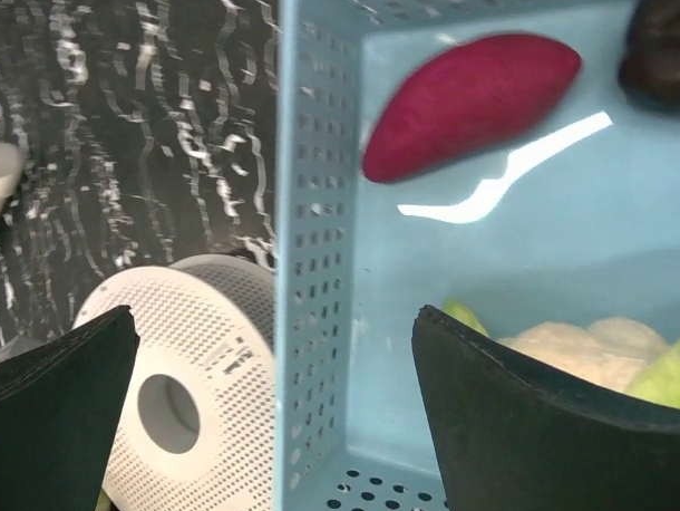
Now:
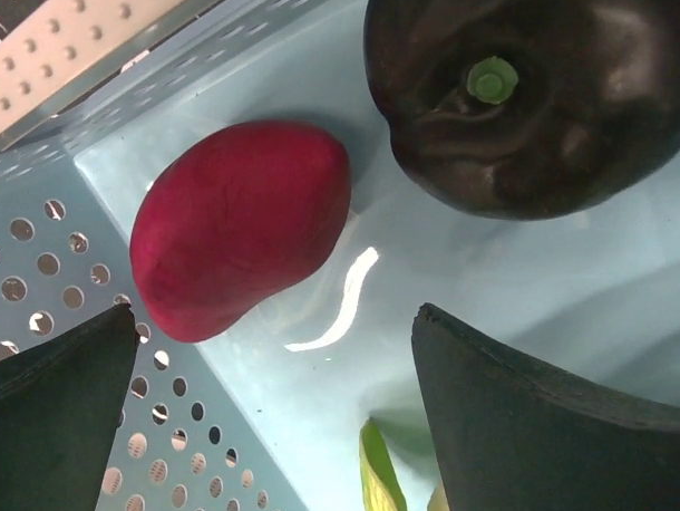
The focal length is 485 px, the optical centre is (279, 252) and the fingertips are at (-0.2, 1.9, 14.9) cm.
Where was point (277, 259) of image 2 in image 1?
[502, 121]
